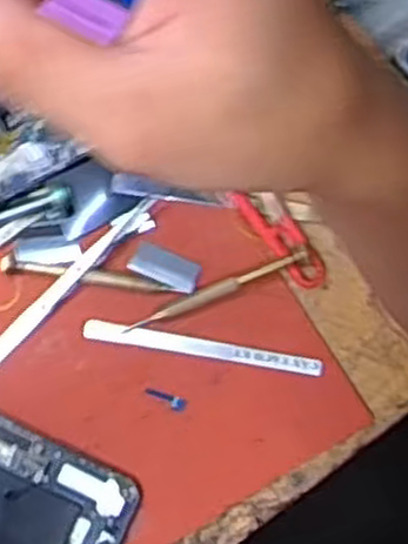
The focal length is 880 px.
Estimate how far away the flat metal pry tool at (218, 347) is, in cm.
48.2
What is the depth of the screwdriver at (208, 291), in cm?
48.8
